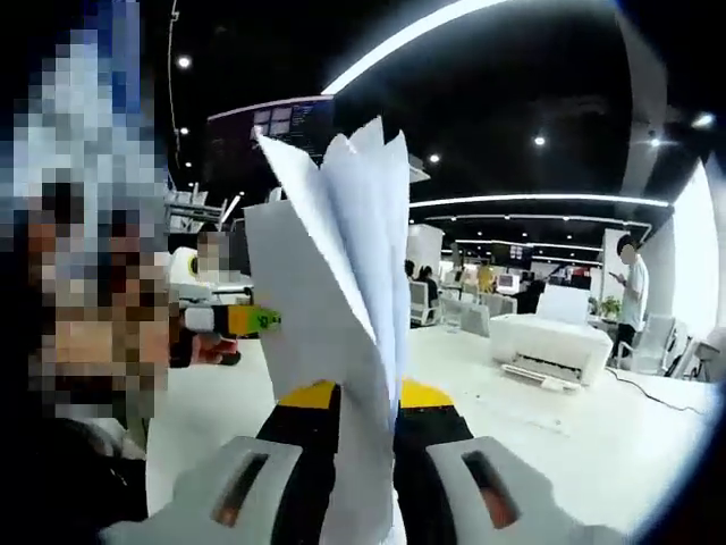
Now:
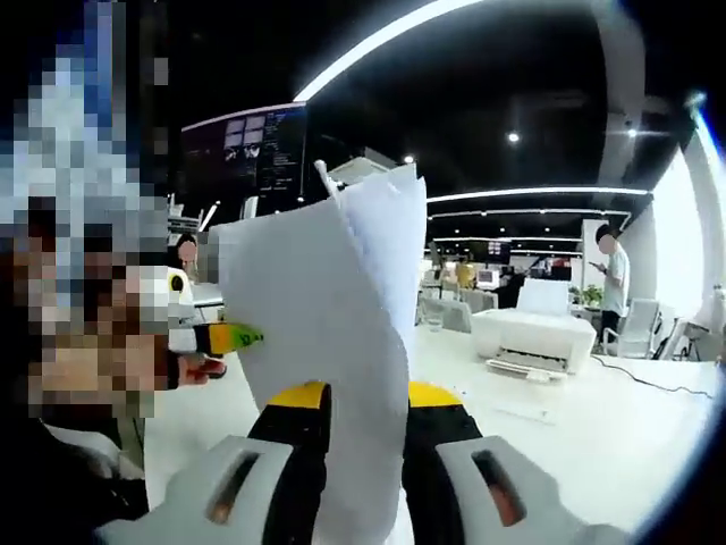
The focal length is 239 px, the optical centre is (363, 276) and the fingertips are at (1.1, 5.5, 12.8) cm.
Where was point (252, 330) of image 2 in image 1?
[270, 312]
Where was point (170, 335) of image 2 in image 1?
[187, 313]
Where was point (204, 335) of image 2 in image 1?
[223, 315]
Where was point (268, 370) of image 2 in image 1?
[286, 357]
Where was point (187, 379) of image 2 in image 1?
[199, 358]
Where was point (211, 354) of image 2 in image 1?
[227, 335]
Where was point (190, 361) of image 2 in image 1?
[204, 341]
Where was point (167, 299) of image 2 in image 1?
[182, 280]
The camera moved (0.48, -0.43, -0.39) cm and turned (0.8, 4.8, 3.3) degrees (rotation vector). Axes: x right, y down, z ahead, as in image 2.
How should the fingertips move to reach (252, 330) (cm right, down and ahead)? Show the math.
Same point in image 1: (270, 312)
Lens distortion: small
Without the rotation = (270, 312) rotated by (-0.8, -4.8, -3.3) degrees = (248, 323)
Shift in y = 323 - 330 = -7 px, too small to triangulate
Depth by eye ≈ 19.3 cm
Right of the camera ≈ -9.9 cm
Down from the camera ≈ 4.9 cm
From the fingertips = (right, down, depth) - fingertips = (-9.9, 4.9, 19.3) - (1.1, 5.5, 12.8) = (-11.0, -0.6, 6.5) cm
Between the fingers? no
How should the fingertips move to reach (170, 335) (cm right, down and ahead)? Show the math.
Same point in image 1: (187, 313)
Lens distortion: too large to triangulate
Depth by eye ≈ 16.9 cm
Right of the camera ≈ -18.6 cm
Down from the camera ≈ 5.7 cm
From the fingertips = (right, down, depth) - fingertips = (-18.6, 5.7, 16.9) - (1.1, 5.5, 12.8) = (-19.7, 0.2, 4.1) cm
Between the fingers? no
